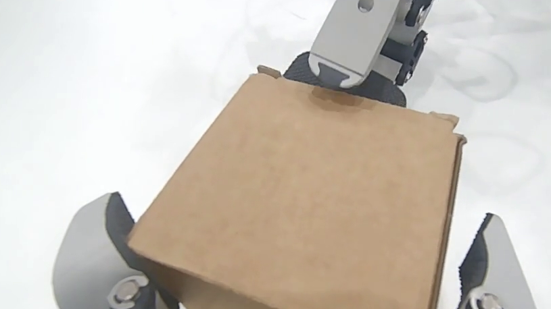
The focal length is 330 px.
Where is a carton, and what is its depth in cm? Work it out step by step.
Position in the image: (309, 218)
Edges: (159, 193), (443, 257)
Span in the image = sqrt((443 - 159)^2 + (257 - 193)^2) = 291 px
Actual span: about 8.5 cm
Distance = focal length * actual span / span in the image = 330 * 8.5 / 291 = 9.6 cm
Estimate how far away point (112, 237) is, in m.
0.09
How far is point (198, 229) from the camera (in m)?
0.09
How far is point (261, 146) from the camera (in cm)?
10.9
